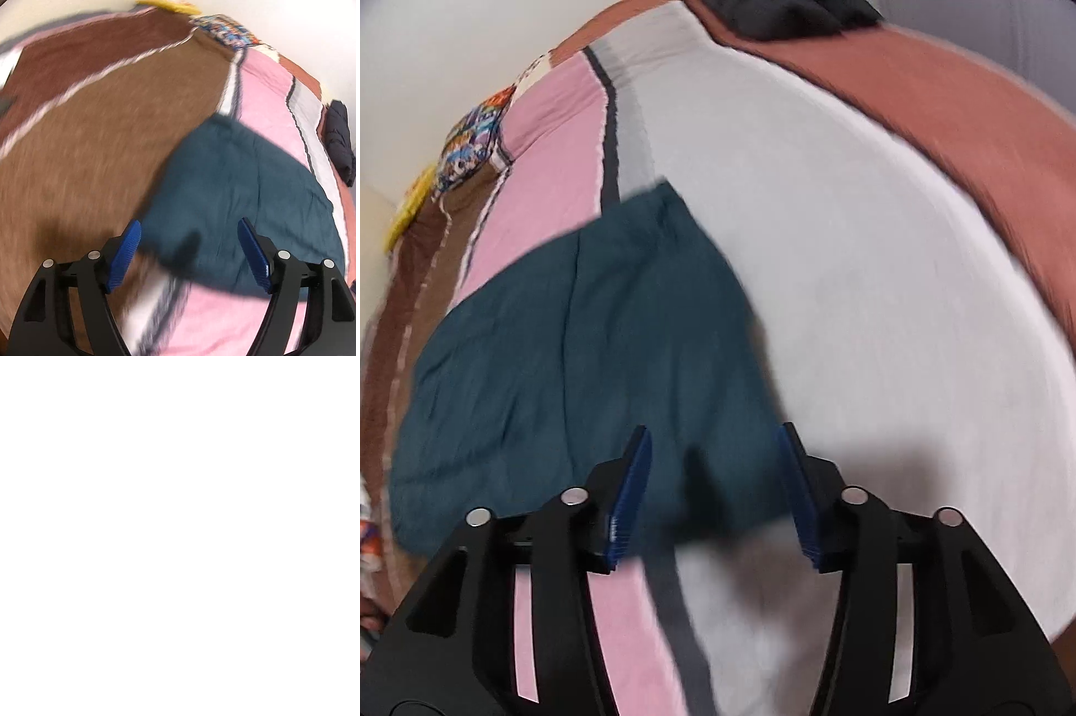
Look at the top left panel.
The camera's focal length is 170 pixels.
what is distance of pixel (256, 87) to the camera ~68.3 centimeters
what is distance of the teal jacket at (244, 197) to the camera ~21.3 centimeters
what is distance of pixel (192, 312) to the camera ~17.0 centimeters
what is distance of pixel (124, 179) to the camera ~22.3 centimeters
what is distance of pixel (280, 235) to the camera ~19.8 centimeters
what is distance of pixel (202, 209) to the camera ~19.2 centimeters
